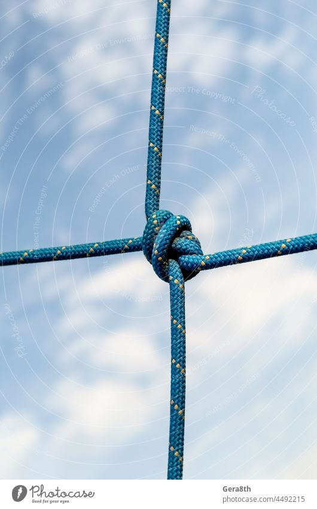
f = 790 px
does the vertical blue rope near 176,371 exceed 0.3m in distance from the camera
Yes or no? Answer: yes
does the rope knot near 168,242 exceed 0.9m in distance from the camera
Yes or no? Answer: no
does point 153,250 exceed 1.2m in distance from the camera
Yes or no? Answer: no
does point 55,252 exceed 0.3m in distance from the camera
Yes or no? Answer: yes
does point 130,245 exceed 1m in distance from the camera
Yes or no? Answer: no
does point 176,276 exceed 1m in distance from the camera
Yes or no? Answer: no
